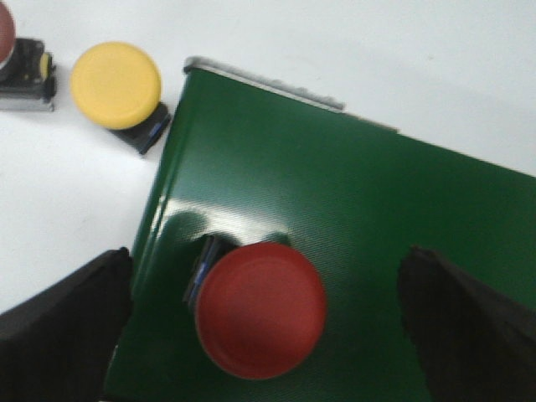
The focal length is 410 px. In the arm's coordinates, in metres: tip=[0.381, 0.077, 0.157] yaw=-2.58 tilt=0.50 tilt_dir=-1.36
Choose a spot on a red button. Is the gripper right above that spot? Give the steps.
Red button: at (261, 309)
Where the gripper would land: (258, 293)
Gap right in the picture ≈ 0.001 m
Gap up in the picture ≈ -0.004 m
Picture right, in the arm's axes = (cos(yaw), sin(yaw)) = (cos(-2.58), sin(-2.58)) = (-0.846, -0.533)
Picture up, in the arm's axes = (-sin(yaw), cos(yaw)) = (0.533, -0.846)
Move = gap right × picture right + gap up × picture up = 0.001 × (-0.846, -0.533) + (-0.004) × (0.533, -0.846) = (-0.003, 0.003) m
Goal = tip + move = (0.381, 0.077) + (-0.003, 0.003) = (0.378, 0.080) m
Length of the move = √((-0.003)² + 0.003²) = 0.004 m
Lined up (within 0.02 m)? 0.004 < 0.02, so yes
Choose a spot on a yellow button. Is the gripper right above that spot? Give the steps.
Yellow button: at (114, 77)
Where the gripper would land: (258, 293)
Gap right in the picture ≈ -0.056 m
Gap up in the picture ≈ 0.085 m
Picture right, in the arm's axes = (cos(yaw), sin(yaw)) = (cos(-2.58), sin(-2.58)) = (-0.846, -0.533)
Picture up, in the arm's axes = (-sin(yaw), cos(yaw)) = (0.533, -0.846)
Move = gap right × picture right + gap up × picture up = -0.056 × (-0.846, -0.533) + 0.085 × (0.533, -0.846) = (0.093, -0.042) m
Goal = tip + move = (0.381, 0.077) + (0.093, -0.042) = (0.474, 0.035) m
Length of the move = √(0.093² + (-0.042)²) = 0.102 m
Lined up (within 0.02 m)? 0.102 ≥ 0.02, so no
